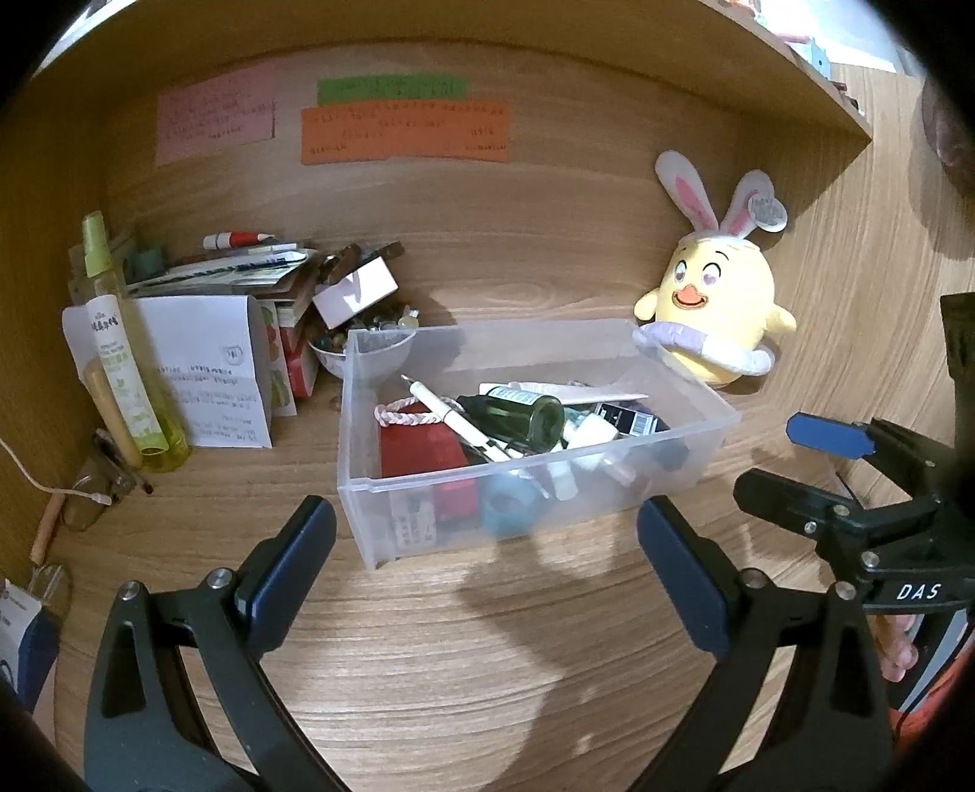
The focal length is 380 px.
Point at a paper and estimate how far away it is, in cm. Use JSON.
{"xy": [418, 127], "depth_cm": 29.0}
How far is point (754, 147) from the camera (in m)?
0.307
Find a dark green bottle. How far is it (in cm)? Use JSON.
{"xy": [523, 419], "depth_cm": 24.9}
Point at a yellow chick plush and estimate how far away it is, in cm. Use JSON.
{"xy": [716, 309], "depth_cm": 32.3}
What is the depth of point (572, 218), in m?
0.378
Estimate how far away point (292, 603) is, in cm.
7.2
